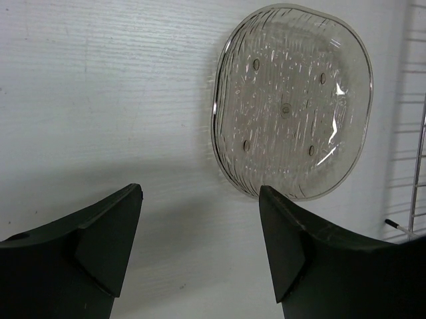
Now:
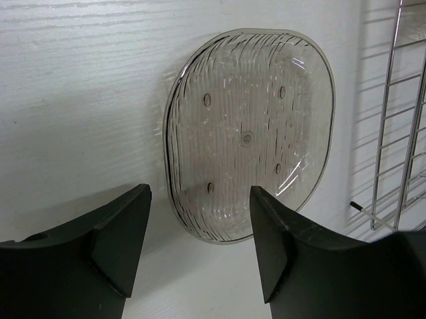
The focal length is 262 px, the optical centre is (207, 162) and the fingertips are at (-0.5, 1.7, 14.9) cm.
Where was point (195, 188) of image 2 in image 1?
[233, 139]
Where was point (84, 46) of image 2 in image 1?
out of view
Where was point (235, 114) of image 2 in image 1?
[278, 85]
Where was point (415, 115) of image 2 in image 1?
out of view
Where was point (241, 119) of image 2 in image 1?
[282, 91]
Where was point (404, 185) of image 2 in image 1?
out of view
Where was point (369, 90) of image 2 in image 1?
[409, 103]
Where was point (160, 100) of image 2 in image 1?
[218, 52]
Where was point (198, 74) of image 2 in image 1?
[252, 39]
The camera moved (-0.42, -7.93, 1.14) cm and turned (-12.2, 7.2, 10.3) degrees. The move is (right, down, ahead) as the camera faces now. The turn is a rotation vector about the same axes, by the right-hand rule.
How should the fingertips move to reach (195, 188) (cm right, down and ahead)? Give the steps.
Same point in image 1: (233, 139)
Lens distortion: small
Without the rotation = (233, 139) rotated by (12.2, -7.2, -10.3) degrees = (191, 80)
Parallax in y = 80 - 188 = -108 px
Pixels from centre = 80 - 162 = -82 px
Depth = (focal length * move down - pixels from centre * move ahead) / parallax = (262 * (-7.93) - (-82) * 1.14) / (-108) = (-2077.66 - (-93.48)) / (-108) = -1984.18 / (-108) = 18.4 cm
Right of the camera = (x - centre x) * depth / focal length = (195 - 207) * 18.4 / 262 = -0.8 cm
Down from the camera = (y - centre y) * depth / focal length = (188 - 162) * 18.4 / 262 = 1.8 cm
Offset = (right, down, depth) - fingertips = (-0.8, 1.8, 18.4) - (-0.5, 1.7, 14.9) = (-0.3, 0.1, 3.5) cm
Between the fingers? no
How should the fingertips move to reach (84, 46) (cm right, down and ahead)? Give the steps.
Same point in image 1: out of view, so can't triangulate
Estimated depth ≈ 13.0 cm
Right of the camera = (x - centre x) * depth / focal length = (84 - 207) * 13.0 / 262 = -6.1 cm
Down from the camera = (y - centre y) * depth / focal length = (46 - 162) * 13.0 / 262 = -5.8 cm
Offset = (right, down, depth) - fingertips = (-6.1, -5.8, 13.0) - (-0.5, 1.7, 14.9) = (-5.6, -7.5, -1.9) cm
Between the fingers? no
